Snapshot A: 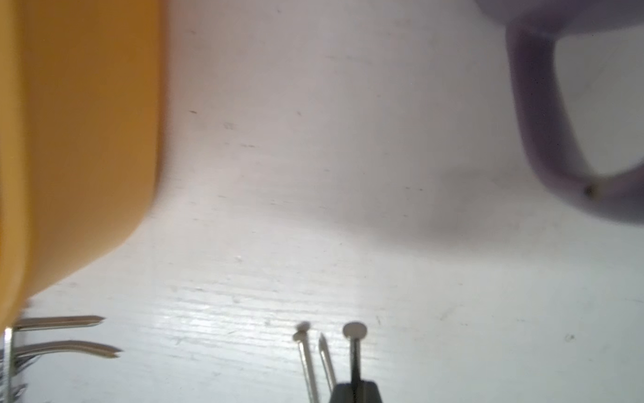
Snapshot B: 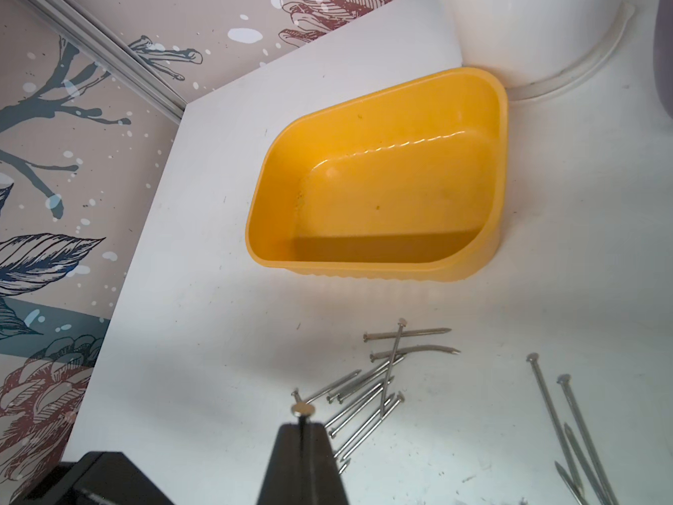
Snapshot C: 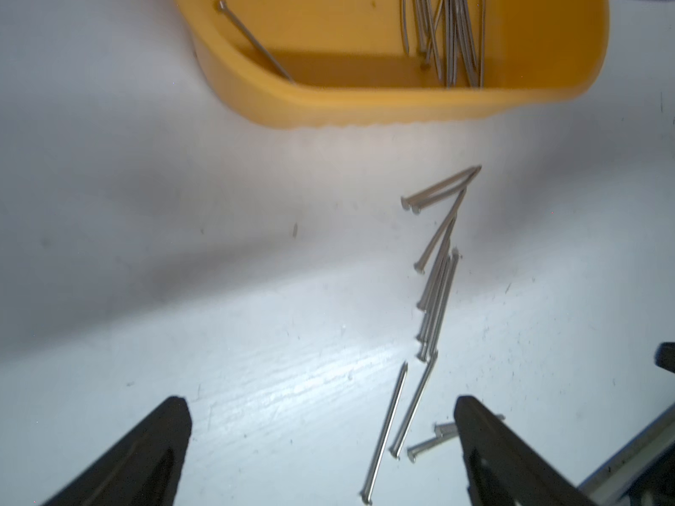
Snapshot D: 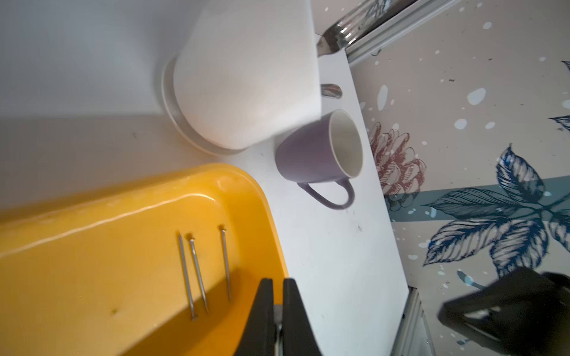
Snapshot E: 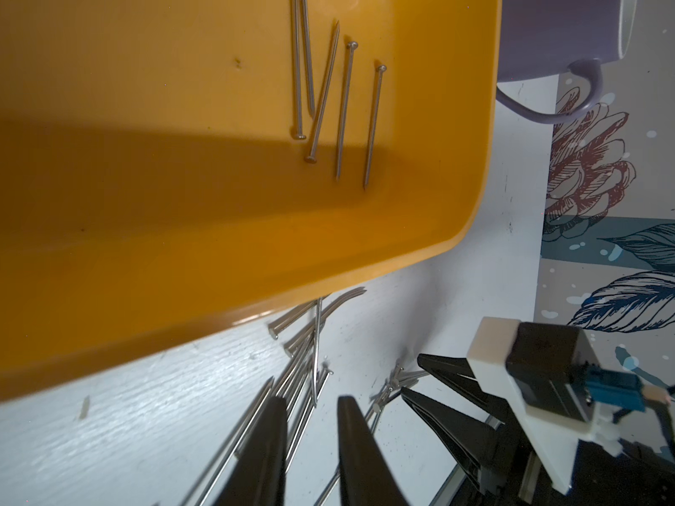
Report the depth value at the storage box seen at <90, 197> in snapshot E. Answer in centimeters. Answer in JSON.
{"value_cm": 9.1}

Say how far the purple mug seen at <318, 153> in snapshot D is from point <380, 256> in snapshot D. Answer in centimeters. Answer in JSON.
{"value_cm": 40.6}

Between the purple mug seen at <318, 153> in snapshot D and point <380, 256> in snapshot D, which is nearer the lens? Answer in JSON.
{"value": "purple mug seen at <318, 153> in snapshot D"}

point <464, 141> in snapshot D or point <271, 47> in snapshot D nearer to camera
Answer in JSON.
{"value": "point <271, 47> in snapshot D"}

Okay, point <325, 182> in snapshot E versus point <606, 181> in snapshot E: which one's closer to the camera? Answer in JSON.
{"value": "point <325, 182> in snapshot E"}

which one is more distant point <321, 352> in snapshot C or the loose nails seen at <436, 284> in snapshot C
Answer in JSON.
{"value": "loose nails seen at <436, 284> in snapshot C"}

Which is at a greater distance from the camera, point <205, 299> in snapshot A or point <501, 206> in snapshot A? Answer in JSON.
{"value": "point <205, 299> in snapshot A"}

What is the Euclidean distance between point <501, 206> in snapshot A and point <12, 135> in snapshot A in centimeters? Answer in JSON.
{"value_cm": 14.8}

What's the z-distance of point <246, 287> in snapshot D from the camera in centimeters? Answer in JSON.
{"value_cm": 22.4}

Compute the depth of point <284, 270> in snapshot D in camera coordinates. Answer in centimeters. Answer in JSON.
{"value_cm": 19.0}

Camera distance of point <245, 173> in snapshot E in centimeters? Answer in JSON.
{"value_cm": 13.1}

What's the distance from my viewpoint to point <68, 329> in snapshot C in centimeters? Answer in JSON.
{"value_cm": 12.8}

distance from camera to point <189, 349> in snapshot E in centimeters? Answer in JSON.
{"value_cm": 12.5}

